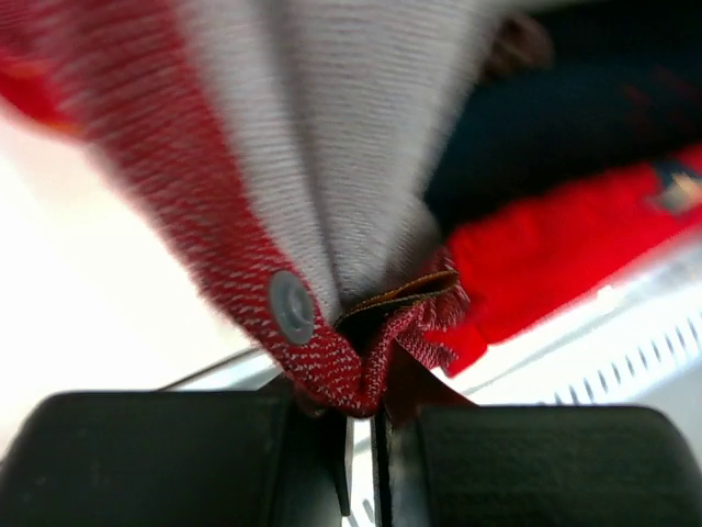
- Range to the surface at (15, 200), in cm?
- about 19.8 cm
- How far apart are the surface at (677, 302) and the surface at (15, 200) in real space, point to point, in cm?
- about 38.3 cm
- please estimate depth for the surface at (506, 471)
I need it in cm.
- about 3.1 cm
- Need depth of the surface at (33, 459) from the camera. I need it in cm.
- about 3.2 cm
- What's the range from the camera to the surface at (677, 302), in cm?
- about 27.9 cm
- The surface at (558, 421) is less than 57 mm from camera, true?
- yes
